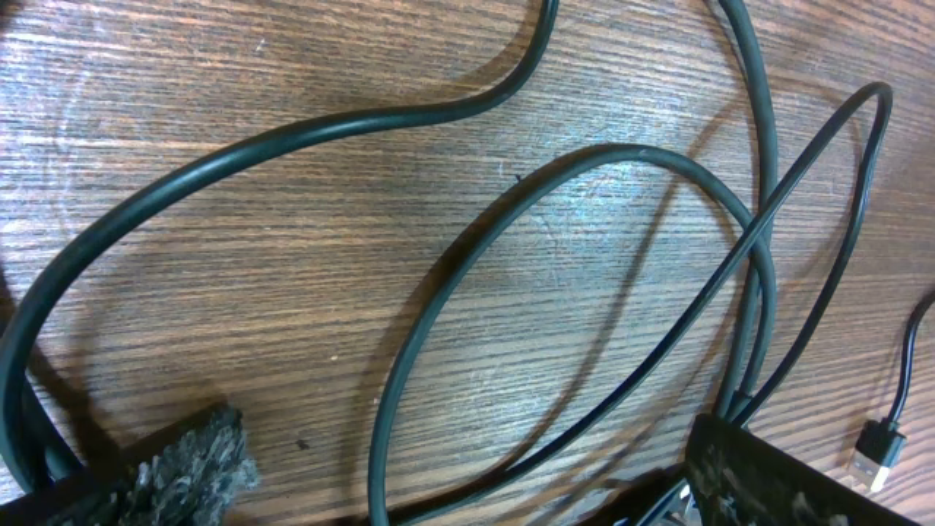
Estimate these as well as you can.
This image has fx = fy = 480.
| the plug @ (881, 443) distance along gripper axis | 8.9 centimetres |
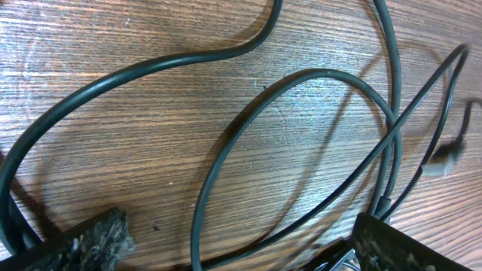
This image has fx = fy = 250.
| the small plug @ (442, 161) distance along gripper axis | 8.9 centimetres |
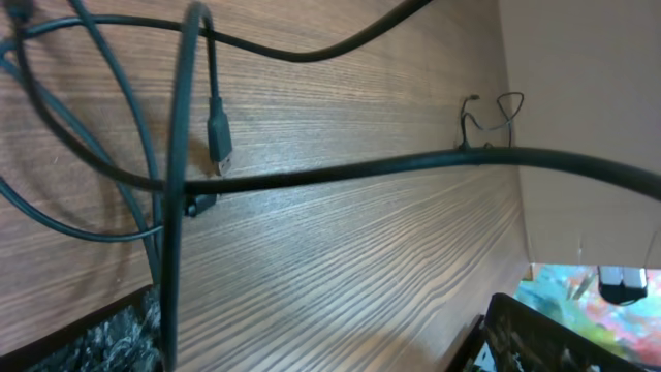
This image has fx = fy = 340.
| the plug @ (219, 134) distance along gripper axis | 12.1 centimetres |
